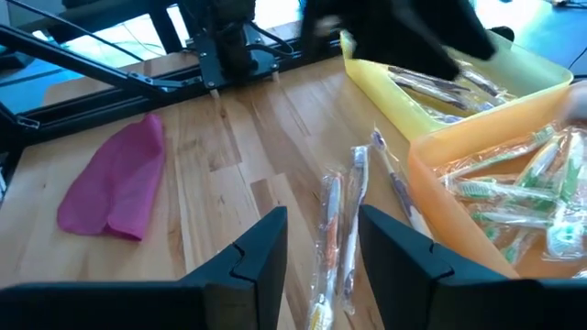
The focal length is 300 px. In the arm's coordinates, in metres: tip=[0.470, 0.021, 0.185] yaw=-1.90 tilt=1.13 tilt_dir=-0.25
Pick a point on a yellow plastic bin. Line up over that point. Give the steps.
Yellow plastic bin: pixel (518, 70)
Going straight down, the gripper lands: below the picture
Offset right in the picture ≈ 0.262 m
Offset up in the picture ≈ 0.307 m
Picture right, in the arm's axes = (cos(yaw), sin(yaw)) = (cos(-1.90), sin(-1.90)) = (-0.323, -0.946)
Picture up, in the arm's axes = (-sin(yaw), cos(yaw)) = (0.946, -0.323)
Move = offset right * picture right + offset up * picture up = 0.262 * (-0.323, -0.946) + 0.307 * (0.946, -0.323) = (0.206, -0.347) m
Target = tip + move = (0.470, 0.021) + (0.206, -0.347) = (0.676, -0.326) m
Distance to move = sqrt(0.206^2 + (-0.347)^2) = 0.404 m
Already lined up (within 0.02 m)? 0.404 >= 0.02, so no
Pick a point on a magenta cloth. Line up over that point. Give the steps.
Magenta cloth: pixel (106, 204)
Going straight down, the gripper lands: below the picture
Offset right in the picture ≈ -0.278 m
Offset up in the picture ≈ 0.151 m
Picture right, in the arm's axes = (cos(yaw), sin(yaw)) = (cos(-1.90), sin(-1.90)) = (-0.323, -0.946)
Picture up, in the arm's axes = (-sin(yaw), cos(yaw)) = (0.946, -0.323)
Move = offset right * picture right + offset up * picture up = -0.278 * (-0.323, -0.946) + 0.151 * (0.946, -0.323) = (0.233, 0.214) m
Target = tip + move = (0.470, 0.021) + (0.233, 0.214) = (0.703, 0.235) m
Distance to move = sqrt(0.233^2 + 0.214^2) = 0.316 m
Already lined up (within 0.02 m)? 0.316 >= 0.02, so no
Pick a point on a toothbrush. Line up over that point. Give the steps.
Toothbrush: pixel (359, 172)
Going straight down, the gripper lands: below the picture
Offset right in the picture ≈ 0.032 m
Offset up in the picture ≈ 0.180 m
Picture right, in the arm's axes = (cos(yaw), sin(yaw)) = (cos(-1.90), sin(-1.90)) = (-0.323, -0.946)
Picture up, in the arm's axes = (-sin(yaw), cos(yaw)) = (0.946, -0.323)
Move = offset right * picture right + offset up * picture up = 0.032 * (-0.323, -0.946) + 0.180 * (0.946, -0.323) = (0.160, -0.088) m
Target = tip + move = (0.470, 0.021) + (0.160, -0.088) = (0.630, -0.067) m
Distance to move = sqrt(0.160^2 + (-0.088)^2) = 0.183 m
Already lined up (within 0.02 m)? 0.183 >= 0.02, so no
